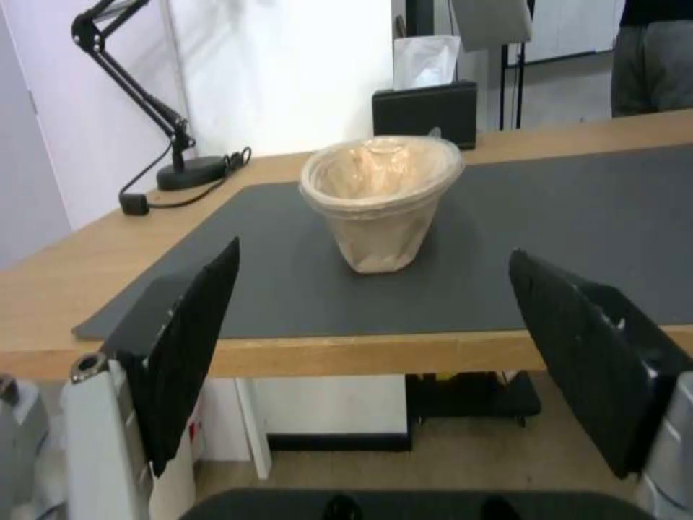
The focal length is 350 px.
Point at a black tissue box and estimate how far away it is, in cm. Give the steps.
Pixel: (403, 113)
Opposite edges: (372, 115), (476, 115)
Size in pixels = 476 - 372 = 104 px
Physical size ≈ 19.3 cm
Distance from the camera = focal length * physical size / size in pixels = 350 * 19.3 / 104 = 65.0 cm
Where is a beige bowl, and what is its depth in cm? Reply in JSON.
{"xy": [405, 168], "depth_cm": 40.2}
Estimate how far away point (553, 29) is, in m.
2.491
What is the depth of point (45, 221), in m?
0.913
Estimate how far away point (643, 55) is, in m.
0.982
